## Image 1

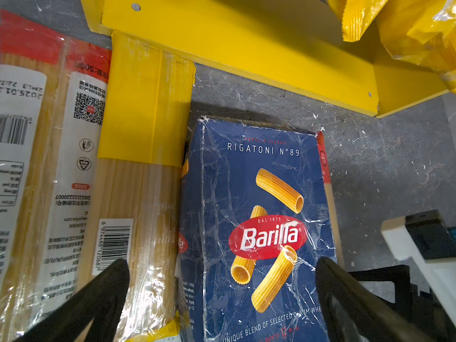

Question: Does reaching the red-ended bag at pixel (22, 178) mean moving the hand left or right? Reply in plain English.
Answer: From the hand's current position, the red-ended bag at pixel (22, 178) is to the left.

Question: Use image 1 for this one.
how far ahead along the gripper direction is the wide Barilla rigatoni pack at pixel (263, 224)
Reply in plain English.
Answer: Projected onto the approach axis, the distance from the fingertips to the wide Barilla rigatoni pack at pixel (263, 224) comes to 73 millimeters.

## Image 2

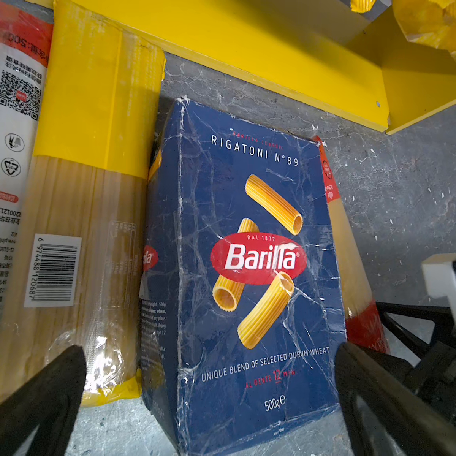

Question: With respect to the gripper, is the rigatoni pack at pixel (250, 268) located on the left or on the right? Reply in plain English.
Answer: Compared with the jaws, the rigatoni pack at pixel (250, 268) is off to the right.

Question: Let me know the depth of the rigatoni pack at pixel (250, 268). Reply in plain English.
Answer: Looking through the camera, the rigatoni pack at pixel (250, 268) is about 178 millimeters away.

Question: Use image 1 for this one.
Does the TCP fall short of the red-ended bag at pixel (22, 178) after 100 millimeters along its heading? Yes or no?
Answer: No

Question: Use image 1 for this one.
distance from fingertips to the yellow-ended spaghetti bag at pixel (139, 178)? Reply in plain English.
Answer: Measured from the fingertips, the yellow-ended spaghetti bag at pixel (139, 178) is 114 millimeters away.

